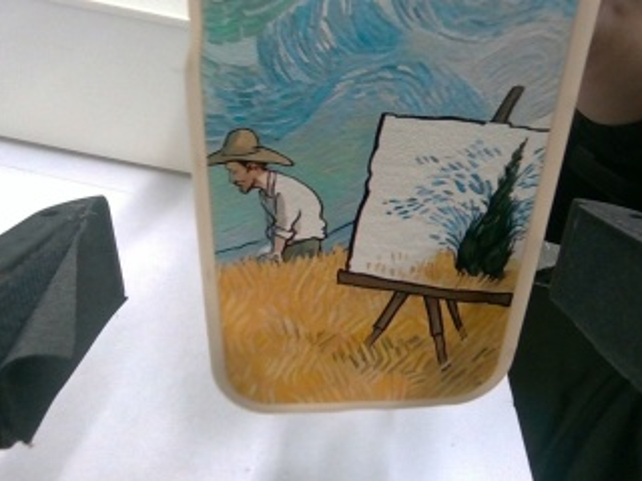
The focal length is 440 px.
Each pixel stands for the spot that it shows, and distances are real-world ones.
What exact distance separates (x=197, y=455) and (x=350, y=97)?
0.13 m

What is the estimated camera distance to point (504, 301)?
0.10 m

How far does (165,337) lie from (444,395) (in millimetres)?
119

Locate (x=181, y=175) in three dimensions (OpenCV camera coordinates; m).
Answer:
(-0.091, -0.043, 0.282)

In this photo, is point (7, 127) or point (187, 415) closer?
point (187, 415)

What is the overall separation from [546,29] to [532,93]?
0.01 m

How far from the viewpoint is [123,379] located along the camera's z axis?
162mm

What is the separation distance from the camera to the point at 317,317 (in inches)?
3.96

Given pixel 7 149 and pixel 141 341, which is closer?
pixel 141 341

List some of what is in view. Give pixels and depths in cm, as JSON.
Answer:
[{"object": "easel", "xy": [362, 201], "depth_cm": 9.2}]

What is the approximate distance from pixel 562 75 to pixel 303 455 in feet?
0.45

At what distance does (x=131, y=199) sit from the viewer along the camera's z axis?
25.3cm

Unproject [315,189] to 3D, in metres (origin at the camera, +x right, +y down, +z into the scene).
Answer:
(-0.001, -0.011, 0.090)

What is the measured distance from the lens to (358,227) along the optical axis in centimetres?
9.4

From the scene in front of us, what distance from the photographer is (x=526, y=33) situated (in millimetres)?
81

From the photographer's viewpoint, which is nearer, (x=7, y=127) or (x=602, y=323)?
(x=602, y=323)

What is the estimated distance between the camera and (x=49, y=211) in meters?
0.07

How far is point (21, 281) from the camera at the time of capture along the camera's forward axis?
0.199ft
